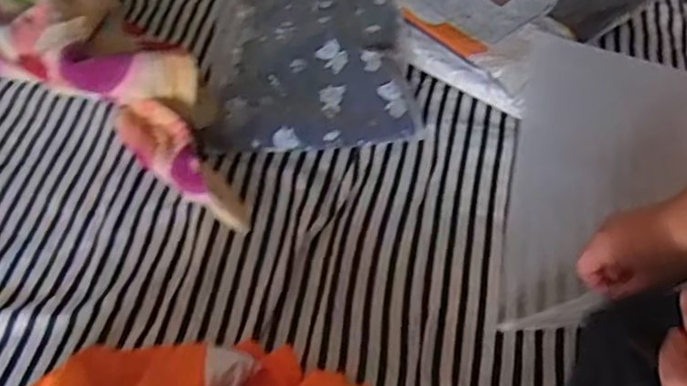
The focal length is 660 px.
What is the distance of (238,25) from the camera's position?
912mm

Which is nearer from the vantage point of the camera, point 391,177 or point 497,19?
point 391,177

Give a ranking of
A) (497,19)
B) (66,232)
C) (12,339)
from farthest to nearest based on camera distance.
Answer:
1. (497,19)
2. (66,232)
3. (12,339)

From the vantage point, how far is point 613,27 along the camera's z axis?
84.8cm

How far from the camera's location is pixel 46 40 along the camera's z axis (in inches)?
29.32

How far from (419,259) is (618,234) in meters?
0.22

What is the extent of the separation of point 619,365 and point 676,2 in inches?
25.37

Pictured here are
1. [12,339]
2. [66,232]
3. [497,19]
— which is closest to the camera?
[12,339]

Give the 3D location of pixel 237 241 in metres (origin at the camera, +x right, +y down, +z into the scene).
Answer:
(-0.113, 0.051, 0.713)

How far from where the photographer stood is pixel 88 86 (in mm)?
741

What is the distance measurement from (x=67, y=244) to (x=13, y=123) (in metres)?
0.20

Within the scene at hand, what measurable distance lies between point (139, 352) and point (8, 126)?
0.37 metres

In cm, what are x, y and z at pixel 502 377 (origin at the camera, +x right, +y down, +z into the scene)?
(14.9, 17.1, 64.3)

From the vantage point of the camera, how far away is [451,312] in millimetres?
697

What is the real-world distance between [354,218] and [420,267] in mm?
90

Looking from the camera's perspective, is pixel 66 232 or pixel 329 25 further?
pixel 329 25

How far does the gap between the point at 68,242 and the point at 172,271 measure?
12.4 centimetres

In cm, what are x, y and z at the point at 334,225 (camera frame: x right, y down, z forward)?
(-1.0, 3.4, 73.7)

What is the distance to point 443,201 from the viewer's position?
760mm

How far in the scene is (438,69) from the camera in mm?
848

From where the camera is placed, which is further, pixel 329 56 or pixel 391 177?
pixel 329 56

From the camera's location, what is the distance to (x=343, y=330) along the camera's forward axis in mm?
676

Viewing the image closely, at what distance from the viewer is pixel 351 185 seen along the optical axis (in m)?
0.76
